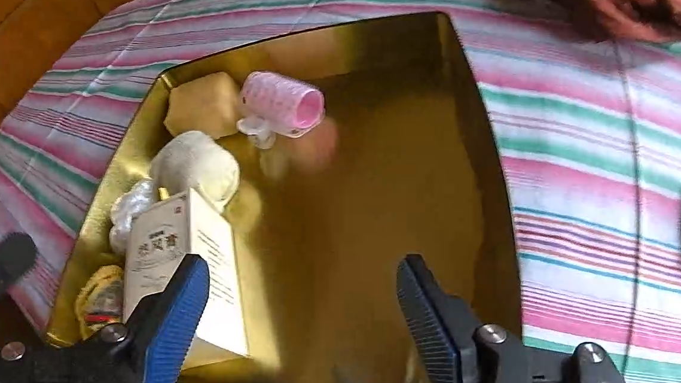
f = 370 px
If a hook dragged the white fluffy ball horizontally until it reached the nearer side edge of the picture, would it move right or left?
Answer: Left.
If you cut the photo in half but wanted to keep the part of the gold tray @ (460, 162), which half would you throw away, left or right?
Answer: Left.
